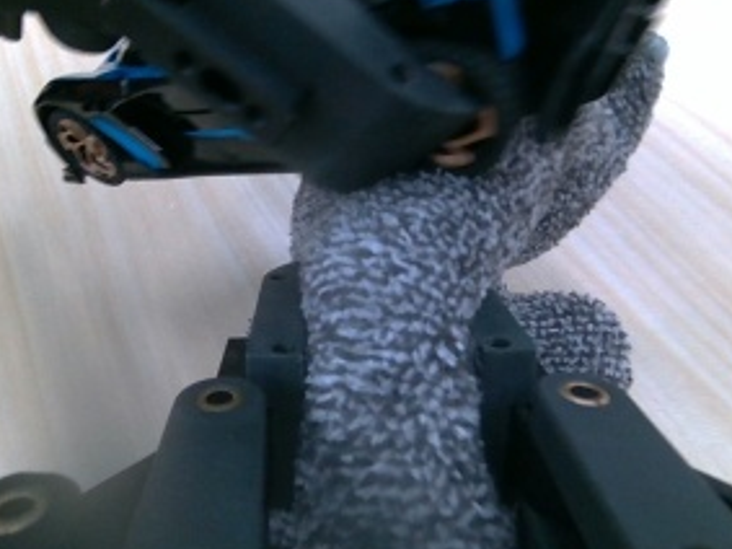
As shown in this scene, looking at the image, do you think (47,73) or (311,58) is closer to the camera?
(311,58)

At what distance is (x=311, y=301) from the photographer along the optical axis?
0.08 m

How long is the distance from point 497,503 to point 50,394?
170 mm

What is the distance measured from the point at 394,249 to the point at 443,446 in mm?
25

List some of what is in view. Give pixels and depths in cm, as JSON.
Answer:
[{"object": "grey cloth", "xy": [404, 392], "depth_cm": 6.9}]

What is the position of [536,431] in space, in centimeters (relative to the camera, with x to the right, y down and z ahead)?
(2.0, 1.9, 7.0)

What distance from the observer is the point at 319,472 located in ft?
0.22

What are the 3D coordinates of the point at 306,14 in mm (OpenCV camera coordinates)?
(-6, -28, 60)

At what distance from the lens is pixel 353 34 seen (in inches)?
2.48

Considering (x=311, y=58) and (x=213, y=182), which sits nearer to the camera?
(x=311, y=58)

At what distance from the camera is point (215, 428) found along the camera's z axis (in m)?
0.06

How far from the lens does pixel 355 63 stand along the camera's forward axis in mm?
62

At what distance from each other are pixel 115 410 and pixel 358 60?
159 mm

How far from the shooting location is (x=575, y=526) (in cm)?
6.0

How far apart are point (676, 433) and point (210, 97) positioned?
15.8 cm

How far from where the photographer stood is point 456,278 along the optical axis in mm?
76

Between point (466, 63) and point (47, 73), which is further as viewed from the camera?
point (47, 73)

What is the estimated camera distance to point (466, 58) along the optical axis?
7.7 centimetres
